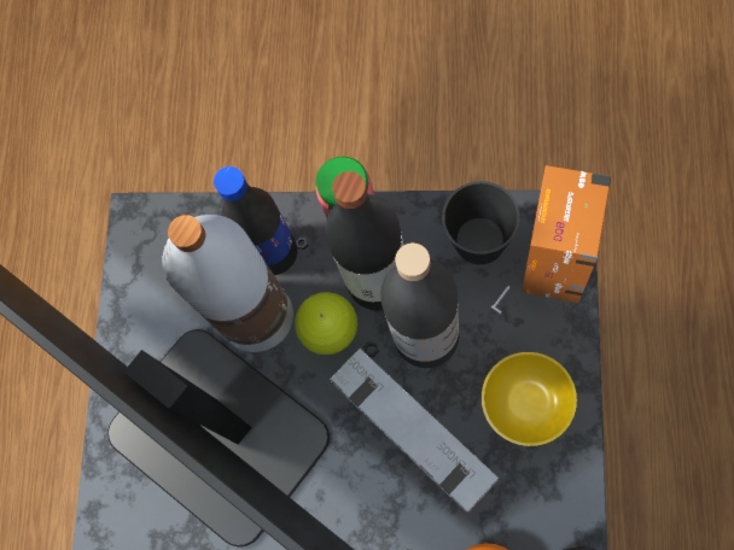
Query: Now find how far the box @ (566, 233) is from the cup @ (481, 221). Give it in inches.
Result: 8.2 inches
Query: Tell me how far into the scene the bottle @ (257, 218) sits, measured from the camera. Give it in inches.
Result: 40.9 inches
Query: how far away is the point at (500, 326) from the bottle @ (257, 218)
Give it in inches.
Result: 12.3 inches
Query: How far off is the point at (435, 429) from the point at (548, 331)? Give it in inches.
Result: 7.1 inches
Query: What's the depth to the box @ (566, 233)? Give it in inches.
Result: 38.6 inches
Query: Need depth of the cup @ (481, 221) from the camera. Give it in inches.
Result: 46.4 inches
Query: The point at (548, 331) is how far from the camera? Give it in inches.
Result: 44.7 inches
